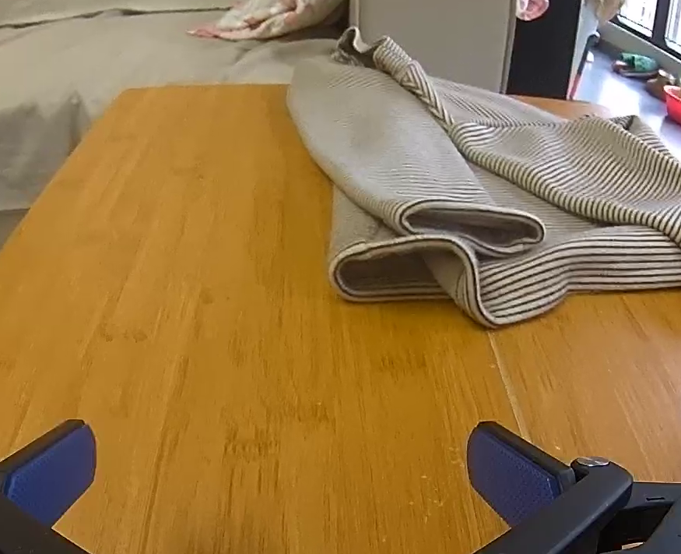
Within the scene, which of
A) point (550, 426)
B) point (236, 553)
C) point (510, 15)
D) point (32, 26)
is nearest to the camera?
point (236, 553)

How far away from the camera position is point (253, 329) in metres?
0.264

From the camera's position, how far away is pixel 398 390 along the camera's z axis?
0.238 m

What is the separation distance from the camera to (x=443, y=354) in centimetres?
25.8

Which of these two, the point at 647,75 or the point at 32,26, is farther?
the point at 647,75

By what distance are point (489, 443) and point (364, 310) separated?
0.152m

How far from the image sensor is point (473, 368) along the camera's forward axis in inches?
9.86

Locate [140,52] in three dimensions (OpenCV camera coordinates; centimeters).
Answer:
(-34.2, -39.6, 92.4)

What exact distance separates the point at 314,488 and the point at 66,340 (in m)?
0.136

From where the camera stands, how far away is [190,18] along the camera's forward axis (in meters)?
1.134

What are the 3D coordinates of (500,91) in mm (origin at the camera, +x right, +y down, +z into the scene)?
(254, -287, 854)

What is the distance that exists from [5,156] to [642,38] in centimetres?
362.5

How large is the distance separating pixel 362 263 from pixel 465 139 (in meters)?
0.188

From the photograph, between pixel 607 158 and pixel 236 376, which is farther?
pixel 607 158

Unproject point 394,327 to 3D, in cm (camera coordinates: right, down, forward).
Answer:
(2.5, 2.3, 27.0)

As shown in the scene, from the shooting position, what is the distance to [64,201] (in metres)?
0.354

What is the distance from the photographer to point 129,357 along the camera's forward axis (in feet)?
0.798

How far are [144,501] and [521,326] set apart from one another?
0.189 metres

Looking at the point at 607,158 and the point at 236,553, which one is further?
the point at 607,158

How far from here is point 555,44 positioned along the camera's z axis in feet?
4.333

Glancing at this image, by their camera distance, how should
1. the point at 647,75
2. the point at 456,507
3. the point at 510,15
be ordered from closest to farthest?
the point at 456,507, the point at 510,15, the point at 647,75

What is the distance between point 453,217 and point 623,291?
0.116m

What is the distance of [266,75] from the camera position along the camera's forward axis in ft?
2.741
